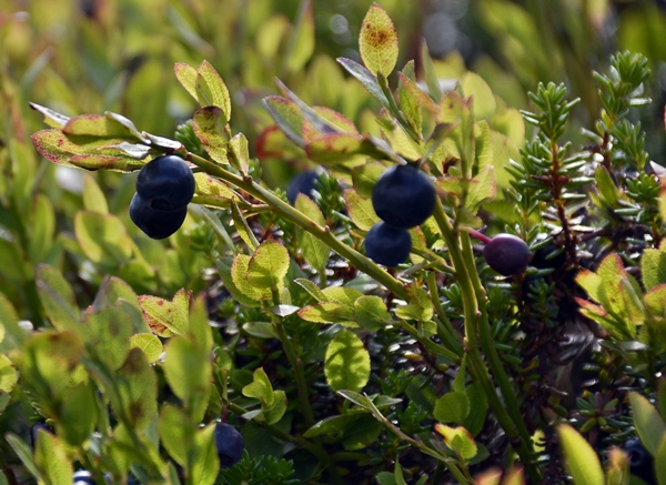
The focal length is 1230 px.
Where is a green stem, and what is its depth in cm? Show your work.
Pixel: (474, 345)
Edges: (439, 201), (530, 481)
Size in pixels = sqrt((530 - 439)^2 + (481 - 201)^2) = 294 px
Physical size ≈ 4.0 cm
Distance from the camera = focal length * physical size / size in pixels = 1230 * 4.0 / 294 = 16.7 cm
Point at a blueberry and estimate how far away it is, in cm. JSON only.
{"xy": [404, 196], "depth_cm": 14.6}
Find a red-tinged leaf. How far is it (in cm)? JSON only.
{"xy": [106, 163], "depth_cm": 15.6}
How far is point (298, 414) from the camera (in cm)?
19.2
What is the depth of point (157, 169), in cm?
15.4
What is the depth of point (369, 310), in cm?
17.0
